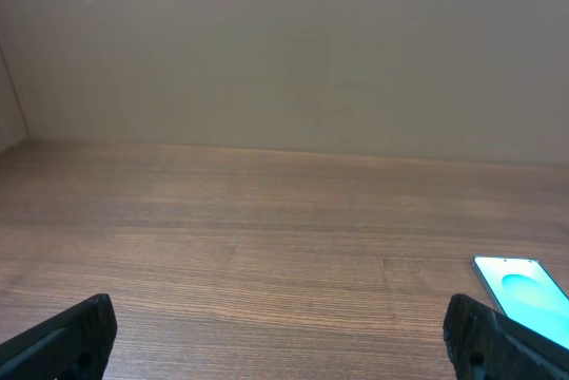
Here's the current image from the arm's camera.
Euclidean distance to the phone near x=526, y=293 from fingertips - 0.338 m.
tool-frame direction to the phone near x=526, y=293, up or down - Down.
